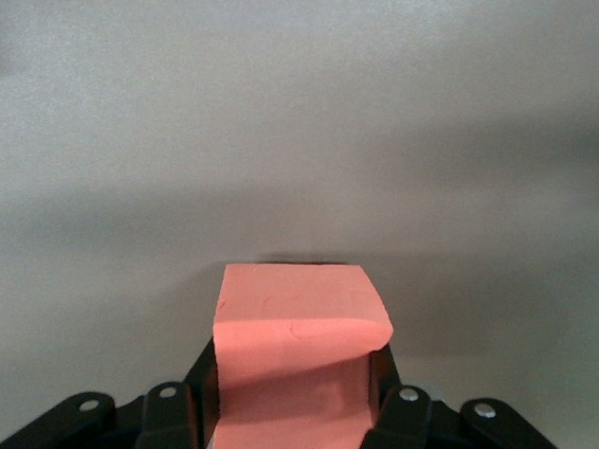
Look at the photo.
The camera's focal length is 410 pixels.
Q: Could you estimate how far the salmon-pink block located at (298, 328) is from the fingertips of the gripper? [inches]
A: 1.5
